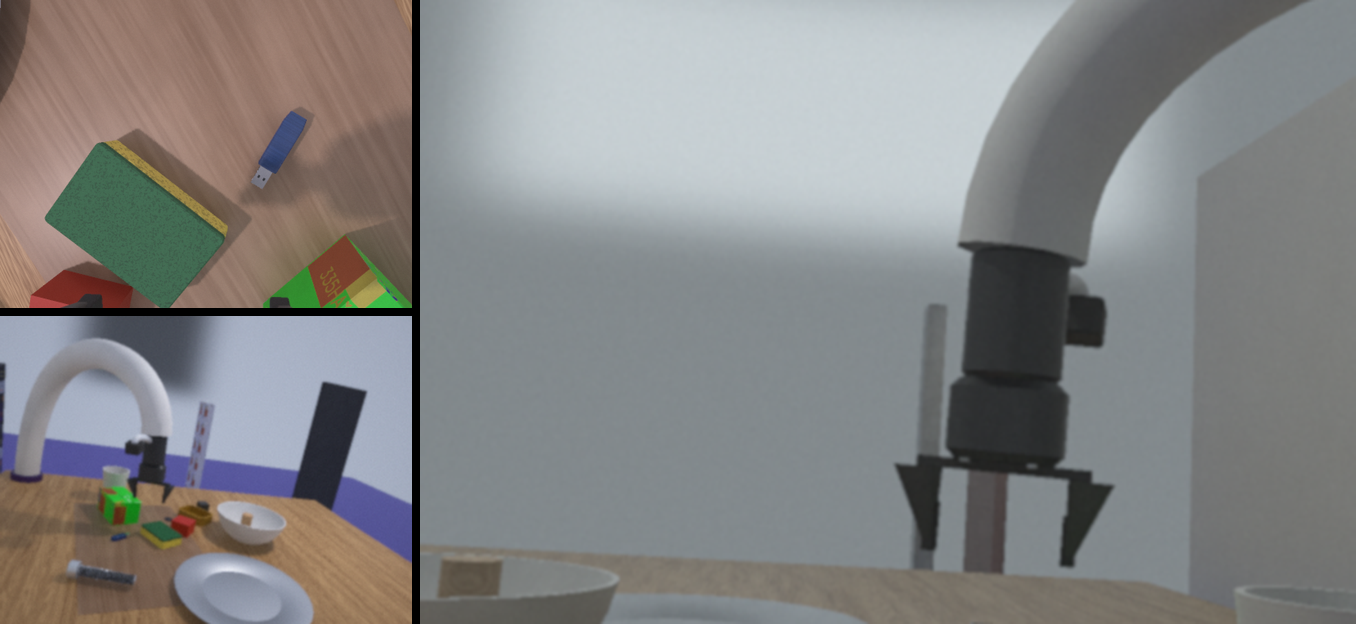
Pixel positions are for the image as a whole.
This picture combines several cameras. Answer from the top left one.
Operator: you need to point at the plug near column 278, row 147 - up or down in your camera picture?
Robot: up
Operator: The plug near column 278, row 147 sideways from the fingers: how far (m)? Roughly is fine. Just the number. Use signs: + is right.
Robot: 0.04
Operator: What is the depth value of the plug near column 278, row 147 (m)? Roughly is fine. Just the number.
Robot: 0.20
